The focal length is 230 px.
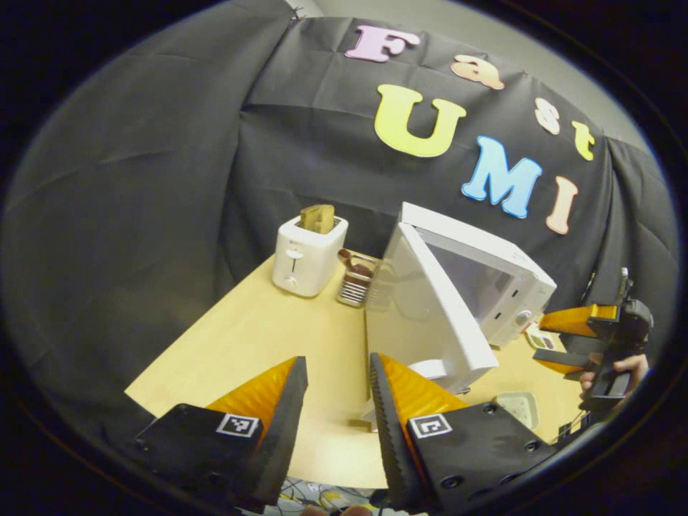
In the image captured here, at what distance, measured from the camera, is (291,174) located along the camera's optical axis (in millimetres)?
806

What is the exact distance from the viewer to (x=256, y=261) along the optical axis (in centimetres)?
98.3

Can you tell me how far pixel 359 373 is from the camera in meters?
0.39

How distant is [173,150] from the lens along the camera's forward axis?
0.45 meters

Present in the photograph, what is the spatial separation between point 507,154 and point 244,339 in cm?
118.9

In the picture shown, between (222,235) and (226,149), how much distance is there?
1.398 ft

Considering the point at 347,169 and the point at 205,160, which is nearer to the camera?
the point at 205,160

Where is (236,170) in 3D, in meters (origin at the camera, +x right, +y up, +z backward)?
(-0.428, 0.401, -0.781)

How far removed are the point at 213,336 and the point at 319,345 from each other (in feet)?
0.71

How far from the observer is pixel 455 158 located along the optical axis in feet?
2.50

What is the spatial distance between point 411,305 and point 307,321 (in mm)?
276

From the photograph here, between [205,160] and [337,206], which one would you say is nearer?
[205,160]

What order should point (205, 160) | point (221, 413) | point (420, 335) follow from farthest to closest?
point (205, 160) > point (420, 335) > point (221, 413)

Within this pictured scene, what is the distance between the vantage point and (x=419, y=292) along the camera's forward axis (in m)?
0.28

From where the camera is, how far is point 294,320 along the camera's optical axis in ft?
1.59

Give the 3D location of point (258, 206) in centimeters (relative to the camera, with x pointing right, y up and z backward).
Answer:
(-34.4, 24.0, -85.8)

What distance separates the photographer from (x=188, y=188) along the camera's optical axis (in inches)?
23.02

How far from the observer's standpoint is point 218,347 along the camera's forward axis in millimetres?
355

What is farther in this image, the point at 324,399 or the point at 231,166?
the point at 231,166

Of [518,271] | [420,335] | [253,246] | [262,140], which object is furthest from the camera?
[253,246]

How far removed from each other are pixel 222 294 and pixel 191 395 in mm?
824

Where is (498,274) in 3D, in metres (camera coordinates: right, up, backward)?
(0.425, -0.048, -0.526)

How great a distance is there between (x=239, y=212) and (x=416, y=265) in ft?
2.65
